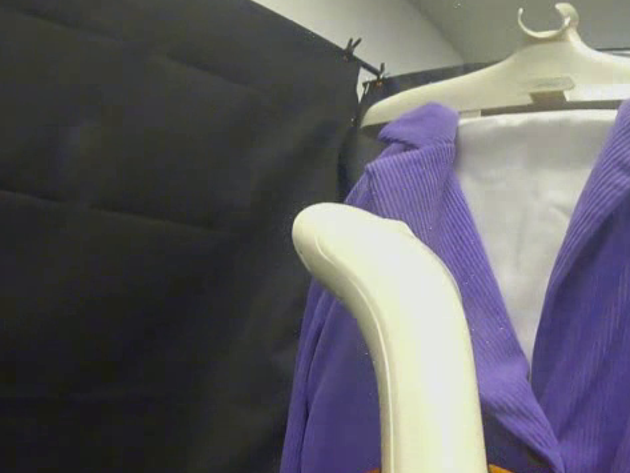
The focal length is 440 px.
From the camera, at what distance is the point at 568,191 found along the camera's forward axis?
0.834 feet

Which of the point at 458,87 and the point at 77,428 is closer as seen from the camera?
the point at 458,87

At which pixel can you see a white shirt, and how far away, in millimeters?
[529,199], 276 millimeters

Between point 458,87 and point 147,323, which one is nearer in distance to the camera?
point 458,87

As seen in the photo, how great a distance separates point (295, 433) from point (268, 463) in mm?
598

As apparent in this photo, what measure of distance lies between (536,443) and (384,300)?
0.439 ft

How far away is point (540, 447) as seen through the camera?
174mm

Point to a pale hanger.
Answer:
[568,71]

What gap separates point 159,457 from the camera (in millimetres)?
693

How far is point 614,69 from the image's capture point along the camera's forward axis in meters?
0.27

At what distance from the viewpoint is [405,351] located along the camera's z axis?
0.12 metres

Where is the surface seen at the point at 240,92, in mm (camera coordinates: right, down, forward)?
(-196, -392, 992)

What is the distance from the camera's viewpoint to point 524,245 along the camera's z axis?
0.862 ft

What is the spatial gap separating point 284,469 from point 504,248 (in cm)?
27.0

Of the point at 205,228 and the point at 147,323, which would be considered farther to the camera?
the point at 205,228

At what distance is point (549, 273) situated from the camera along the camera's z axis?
0.780 ft

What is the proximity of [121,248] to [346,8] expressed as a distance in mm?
1742

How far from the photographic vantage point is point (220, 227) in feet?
2.90

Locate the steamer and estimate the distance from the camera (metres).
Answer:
(421, 425), 0.106 metres

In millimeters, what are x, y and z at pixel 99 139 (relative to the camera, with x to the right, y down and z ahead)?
(-418, -213, 736)
